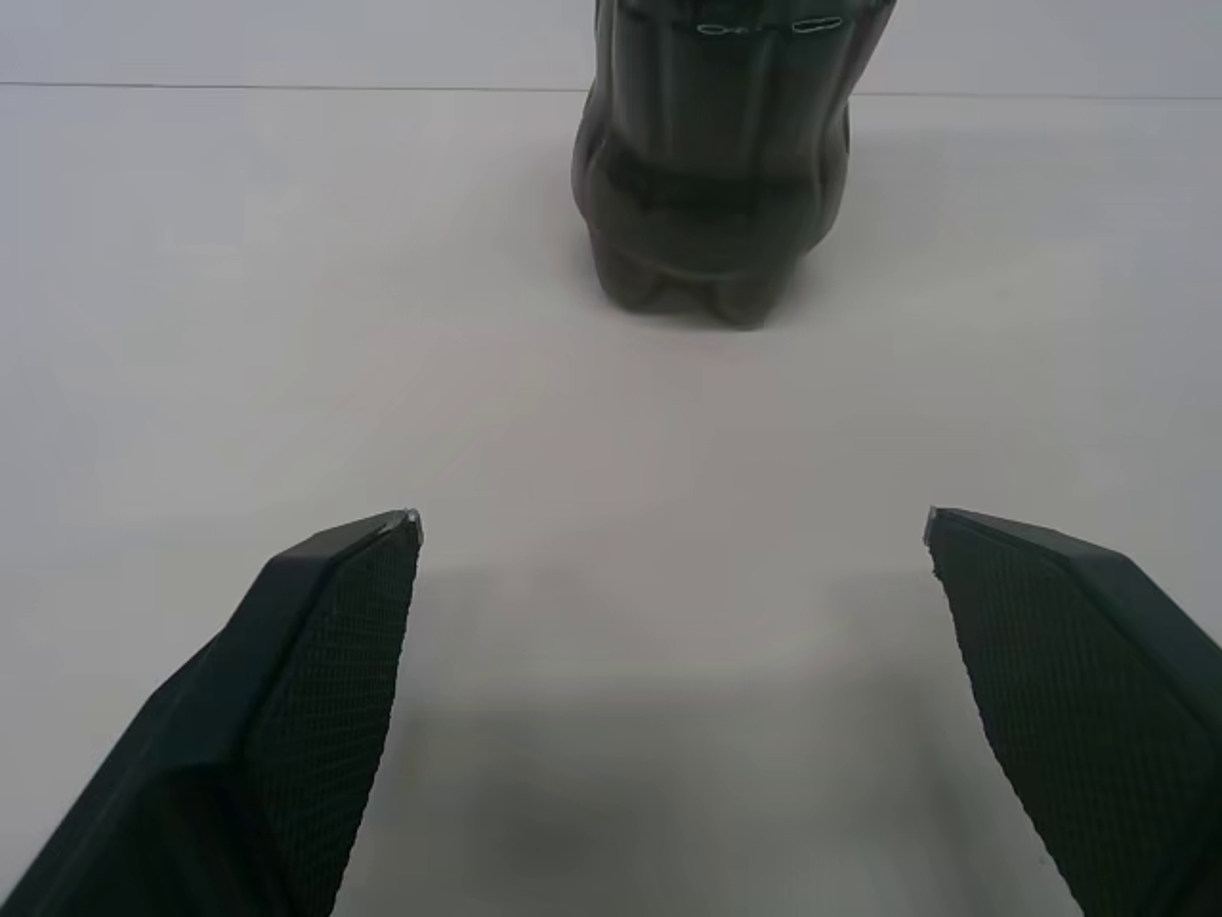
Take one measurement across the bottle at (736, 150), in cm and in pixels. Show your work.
Physical span ≈ 4.7 cm
Endpoints: (582, 127), (844, 167)
Apparent span = √((844 − 582)² + (167 − 127)²) = 265 px
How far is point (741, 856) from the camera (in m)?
0.102
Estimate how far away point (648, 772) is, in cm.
10.7
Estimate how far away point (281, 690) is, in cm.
6.2
